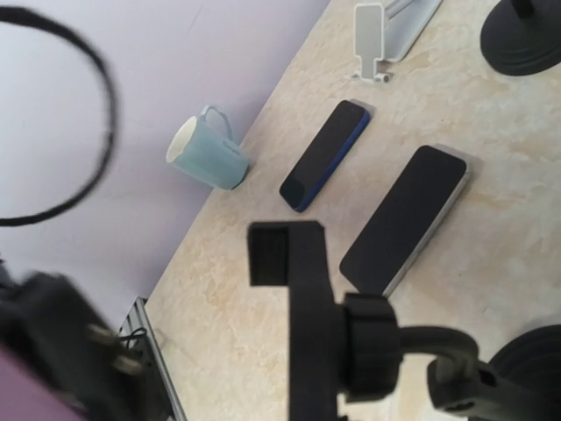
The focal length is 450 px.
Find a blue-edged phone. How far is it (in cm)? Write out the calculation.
Location: (349, 118)
Edges: (289, 204), (359, 105)
Apparent size = sqrt((359 - 289)^2 + (204 - 105)^2) = 121 px
True size ≈ 14.6 cm
Distance = focal length * true size / apparent size = 450 * 14.6 / 121 = 54.3 cm
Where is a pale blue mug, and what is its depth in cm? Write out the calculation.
Location: (205, 153)
Edges: (180, 127), (247, 168)
Apparent size = sqrt((247 - 180)^2 + (168 - 127)^2) = 79 px
True size ≈ 12.4 cm
Distance = focal length * true size / apparent size = 450 * 12.4 / 79 = 70.6 cm
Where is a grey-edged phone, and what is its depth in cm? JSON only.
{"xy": [429, 184], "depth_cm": 37.9}
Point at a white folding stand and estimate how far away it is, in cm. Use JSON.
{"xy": [396, 21], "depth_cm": 56.2}
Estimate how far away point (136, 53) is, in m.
0.70
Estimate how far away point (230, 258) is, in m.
0.62
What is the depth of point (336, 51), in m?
0.66
